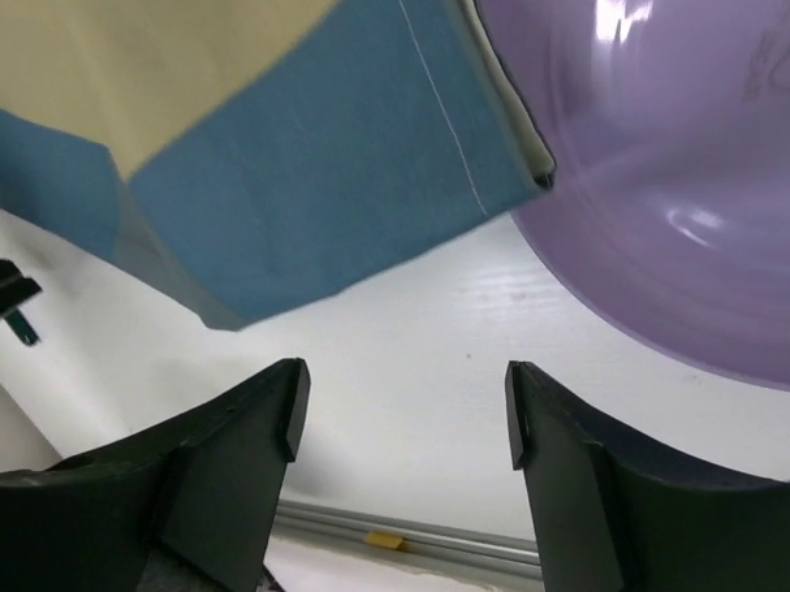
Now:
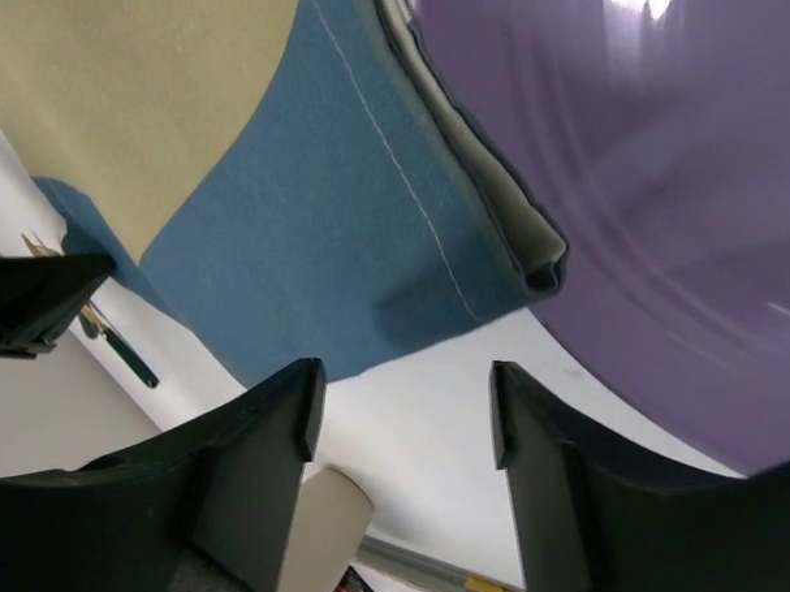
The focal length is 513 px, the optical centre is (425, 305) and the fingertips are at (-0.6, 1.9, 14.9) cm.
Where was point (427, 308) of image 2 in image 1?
[439, 212]
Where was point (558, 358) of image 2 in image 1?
[522, 259]
